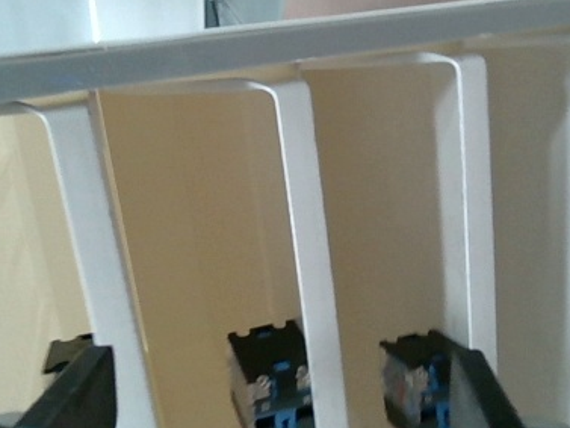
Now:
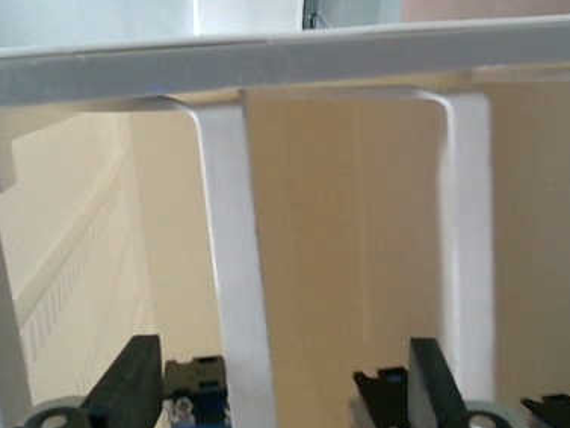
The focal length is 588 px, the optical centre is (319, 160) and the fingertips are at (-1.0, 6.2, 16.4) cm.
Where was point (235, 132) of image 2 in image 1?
[82, 130]
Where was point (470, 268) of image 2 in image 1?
[307, 232]
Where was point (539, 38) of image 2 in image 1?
[343, 33]
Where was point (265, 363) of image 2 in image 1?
[132, 331]
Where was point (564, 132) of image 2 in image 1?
[396, 108]
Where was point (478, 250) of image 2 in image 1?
[311, 216]
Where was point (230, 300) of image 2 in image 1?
[94, 278]
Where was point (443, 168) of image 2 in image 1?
[279, 148]
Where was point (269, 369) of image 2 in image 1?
[137, 335]
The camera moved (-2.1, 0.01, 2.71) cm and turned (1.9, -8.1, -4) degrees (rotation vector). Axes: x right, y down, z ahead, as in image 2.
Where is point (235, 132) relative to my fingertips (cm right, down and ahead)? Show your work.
In image 1: (82, 130)
Lens distortion: small
With the camera's turn undone = (82, 130) rotated by (-1.9, 8.1, 4) degrees = (176, 138)
Parallax in x = 176 − 235 = -59 px
Pixels from centre = 176 − 319 = -143 px
Depth = (focal length × move right − pixels from centre × move ahead) ÷ parallax = (588 × (-2.1) − (-143) × 2.71) ÷ (-59) = (-1234.8 − (-387.53)) ÷ (-59) = -847.27 ÷ (-59) = 14.4 cm
Right of the camera = (x − centre x) × depth ÷ focal length = (235 − 319) × 14.4 ÷ 588 = -2.1 cm
Down from the camera = (y − centre y) × depth ÷ focal length = (132 − 160) × 14.4 ÷ 588 = -0.7 cm
Offset = (right, down, depth) − fingertips = (-2.1, -0.7, 14.4) − (-1.0, 6.2, 16.4) = (-1.1, -6.9, -2.0) cm
Between the fingers? no
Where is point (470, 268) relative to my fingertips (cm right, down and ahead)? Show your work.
In image 1: (307, 232)
Lens distortion: small
With the camera's turn undone = (307, 232) rotated by (-1.9, 8.1, 4) degrees = (385, 254)
Parallax in x = 385 − 470 = -85 px
Pixels from centre = 385 − 319 = 66 px
Depth = (focal length × move right − pixels from centre × move ahead) ÷ parallax = (588 × (-2.1) − 66 × 2.71) ÷ (-85) = (-1234.8 − 178.86) ÷ (-85) = -1413.66 ÷ (-85) = 16.6 cm
Right of the camera = (x − centre x) × depth ÷ focal length = (470 − 319) × 16.6 ÷ 588 = 4.3 cm
Down from the camera = (y − centre y) × depth ÷ focal length = (268 − 160) × 16.6 ÷ 588 = 3.0 cm
Offset = (right, down, depth) − fingertips = (4.3, 3.0, 16.6) − (-1.0, 6.2, 16.4) = (5.3, -3.2, 0.2) cm
Between the fingers? no
